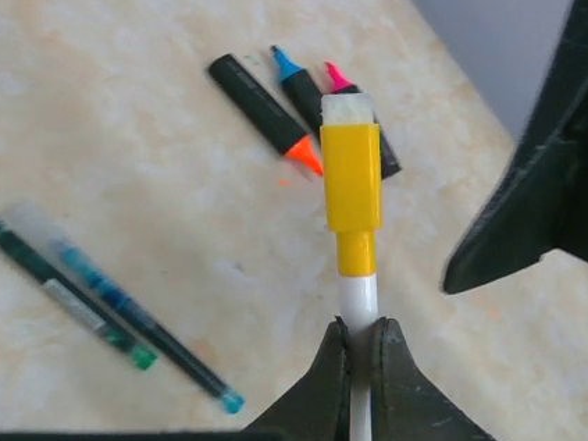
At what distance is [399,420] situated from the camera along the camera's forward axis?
0.271 ft

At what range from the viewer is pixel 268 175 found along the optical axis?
1.284ft

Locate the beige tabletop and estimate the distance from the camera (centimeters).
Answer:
(46,103), 32.8 centimeters

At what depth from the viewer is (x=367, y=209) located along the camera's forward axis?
5.18 inches

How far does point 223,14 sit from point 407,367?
14.98 inches

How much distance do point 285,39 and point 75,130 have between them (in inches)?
7.67

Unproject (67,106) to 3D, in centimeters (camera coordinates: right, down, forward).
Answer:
(-11.7, -5.9, 33.5)

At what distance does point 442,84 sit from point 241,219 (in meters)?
0.301

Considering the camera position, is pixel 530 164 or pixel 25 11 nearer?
pixel 530 164

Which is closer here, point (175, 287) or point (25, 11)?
point (175, 287)

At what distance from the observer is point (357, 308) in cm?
13.3

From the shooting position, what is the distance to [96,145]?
13.13 inches

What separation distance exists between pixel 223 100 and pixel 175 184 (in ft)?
0.257

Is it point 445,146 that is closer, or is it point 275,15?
point 275,15

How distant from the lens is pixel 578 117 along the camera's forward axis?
206mm

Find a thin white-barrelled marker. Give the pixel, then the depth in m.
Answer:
(362, 295), 0.133 m

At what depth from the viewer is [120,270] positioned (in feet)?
1.009

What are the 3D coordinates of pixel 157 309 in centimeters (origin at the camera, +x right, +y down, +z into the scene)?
(-6.7, 4.5, 30.9)

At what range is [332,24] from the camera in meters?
0.512
